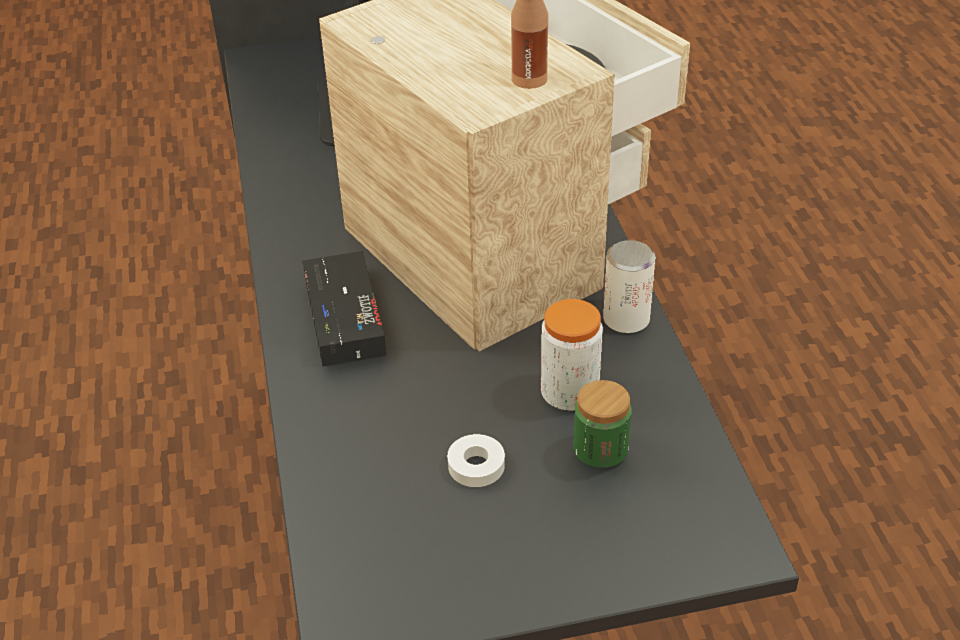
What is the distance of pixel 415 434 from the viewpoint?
5.299 ft

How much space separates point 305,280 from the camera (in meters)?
1.848

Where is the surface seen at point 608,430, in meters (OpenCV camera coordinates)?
(0.157, 0.135, 1.512)

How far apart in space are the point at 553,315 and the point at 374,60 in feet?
1.353

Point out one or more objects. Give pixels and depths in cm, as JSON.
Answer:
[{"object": "jar", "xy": [602, 424], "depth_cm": 151.1}]

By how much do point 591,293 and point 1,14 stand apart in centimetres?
335.8

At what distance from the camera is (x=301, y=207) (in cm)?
199.4

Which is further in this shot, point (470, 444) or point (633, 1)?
point (633, 1)

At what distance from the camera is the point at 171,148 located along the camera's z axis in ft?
12.250

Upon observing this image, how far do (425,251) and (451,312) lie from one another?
0.094m

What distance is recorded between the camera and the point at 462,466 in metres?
1.547

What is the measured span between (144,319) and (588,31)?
172.6cm

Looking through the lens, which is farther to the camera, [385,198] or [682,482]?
[385,198]

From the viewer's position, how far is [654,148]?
3.670 m

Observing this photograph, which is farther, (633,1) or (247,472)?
(633,1)

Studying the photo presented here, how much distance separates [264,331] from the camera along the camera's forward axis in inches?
69.80

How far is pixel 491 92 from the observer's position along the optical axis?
5.123 feet

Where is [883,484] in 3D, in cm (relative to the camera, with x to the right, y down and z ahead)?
(87.7, 35.8, 268.5)
